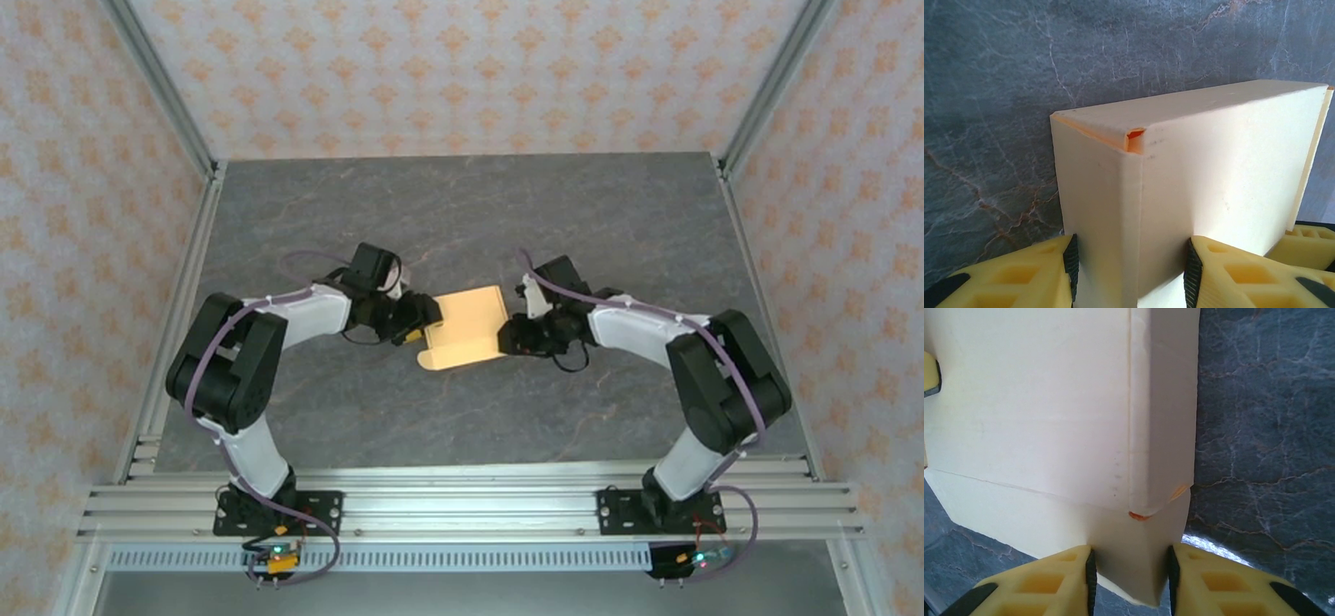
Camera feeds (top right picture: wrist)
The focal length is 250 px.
Prompt: Should the jaws be shifted right to match up with the paper box at x=1213, y=167? Yes or no?
Response: yes

Prompt: What is the depth gap between the gripper fingertips and the paper box at x=1213, y=167, along the approach direction only? (Unit: centimetres)
Response: 0.7 centimeters along the approach axis.

